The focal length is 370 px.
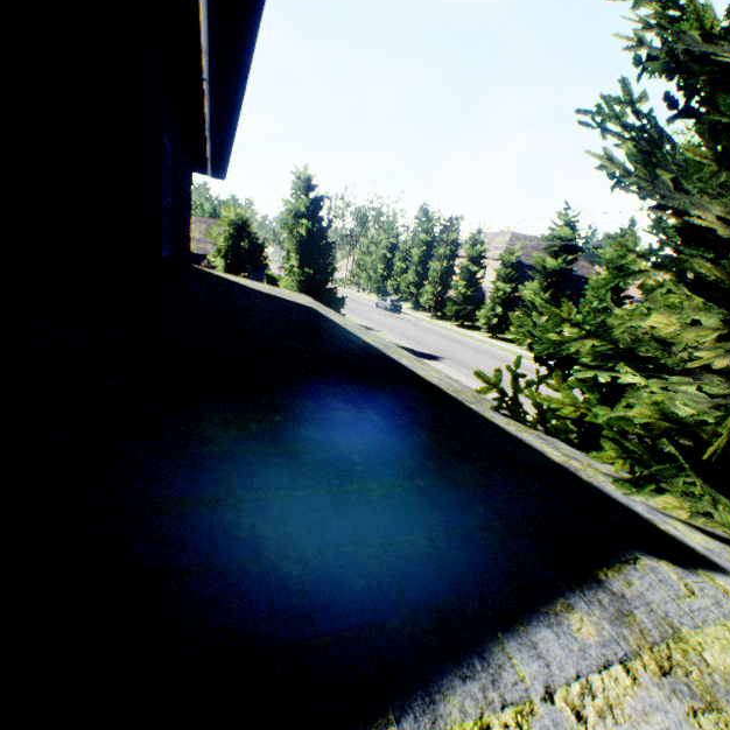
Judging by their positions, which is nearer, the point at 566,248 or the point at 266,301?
the point at 266,301

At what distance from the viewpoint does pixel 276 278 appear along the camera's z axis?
168ft

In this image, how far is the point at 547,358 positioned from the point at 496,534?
4.27 metres

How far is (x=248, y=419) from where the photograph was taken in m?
2.54

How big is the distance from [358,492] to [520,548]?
942 millimetres

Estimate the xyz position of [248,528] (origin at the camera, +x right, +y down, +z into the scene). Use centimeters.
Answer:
(-56, 78, 179)

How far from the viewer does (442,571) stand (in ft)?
5.93

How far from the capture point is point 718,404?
12.4ft

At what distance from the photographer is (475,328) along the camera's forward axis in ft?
140

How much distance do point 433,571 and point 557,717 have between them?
2.13 ft

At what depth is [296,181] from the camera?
947 inches

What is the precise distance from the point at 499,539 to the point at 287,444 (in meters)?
1.37

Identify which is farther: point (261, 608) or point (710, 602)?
point (710, 602)

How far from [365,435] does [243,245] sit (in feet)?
89.5

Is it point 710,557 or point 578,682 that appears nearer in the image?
point 578,682

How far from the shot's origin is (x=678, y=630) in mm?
1806

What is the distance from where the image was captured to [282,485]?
6.81 ft

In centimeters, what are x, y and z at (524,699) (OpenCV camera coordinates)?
(60, 126, 140)

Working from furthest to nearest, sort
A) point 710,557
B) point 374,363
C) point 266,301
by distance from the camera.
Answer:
1. point 266,301
2. point 374,363
3. point 710,557

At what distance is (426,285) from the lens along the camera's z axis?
47080 millimetres

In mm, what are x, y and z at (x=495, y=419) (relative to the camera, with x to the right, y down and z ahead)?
(1653, 689, 4738)

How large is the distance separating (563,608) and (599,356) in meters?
3.86

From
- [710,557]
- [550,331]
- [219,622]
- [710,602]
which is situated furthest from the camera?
[550,331]
